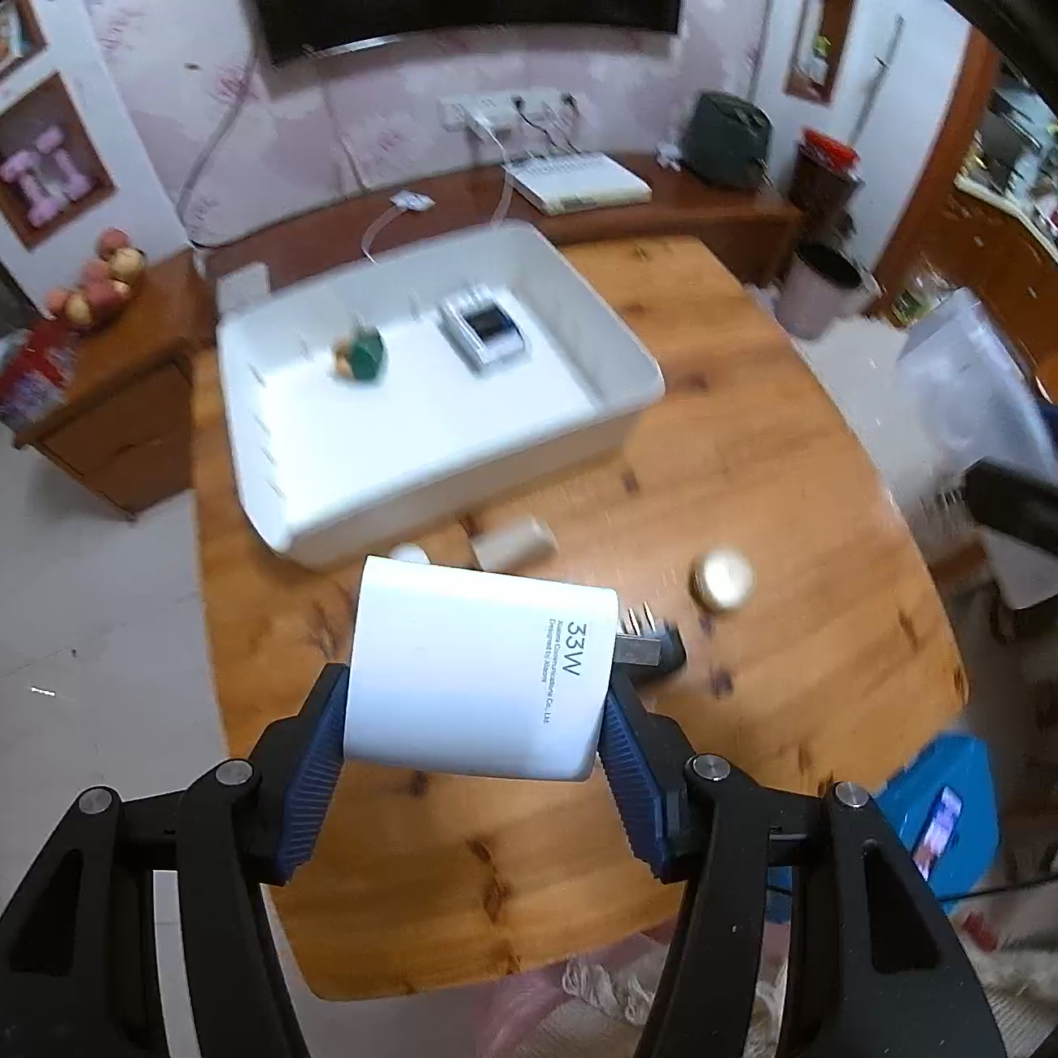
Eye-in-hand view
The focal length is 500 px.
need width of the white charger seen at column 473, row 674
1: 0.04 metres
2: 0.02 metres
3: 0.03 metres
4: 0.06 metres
4: 0.06 metres
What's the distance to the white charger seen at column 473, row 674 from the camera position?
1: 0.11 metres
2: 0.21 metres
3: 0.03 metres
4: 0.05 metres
1: 0.11 metres
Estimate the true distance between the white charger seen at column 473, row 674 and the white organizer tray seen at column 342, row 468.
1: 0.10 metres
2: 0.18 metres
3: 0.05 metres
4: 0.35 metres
4: 0.35 metres
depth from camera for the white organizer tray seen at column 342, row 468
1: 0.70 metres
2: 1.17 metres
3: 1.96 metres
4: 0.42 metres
4: 0.42 metres
